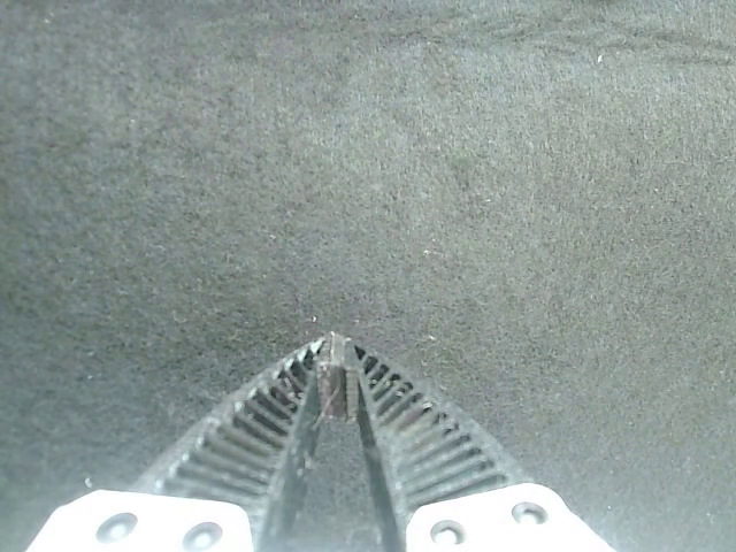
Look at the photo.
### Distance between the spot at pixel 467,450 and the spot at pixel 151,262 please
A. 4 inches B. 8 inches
A

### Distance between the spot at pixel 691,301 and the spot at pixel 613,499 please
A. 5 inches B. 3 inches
B

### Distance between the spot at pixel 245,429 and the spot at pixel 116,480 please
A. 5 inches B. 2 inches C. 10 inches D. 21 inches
B

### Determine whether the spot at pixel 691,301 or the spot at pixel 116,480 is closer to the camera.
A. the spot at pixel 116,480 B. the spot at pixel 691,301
A

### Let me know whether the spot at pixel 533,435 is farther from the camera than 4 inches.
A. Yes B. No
A

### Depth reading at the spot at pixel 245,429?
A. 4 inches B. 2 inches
A

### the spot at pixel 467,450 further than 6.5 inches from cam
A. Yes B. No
B

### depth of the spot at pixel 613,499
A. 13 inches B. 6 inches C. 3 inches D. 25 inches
B

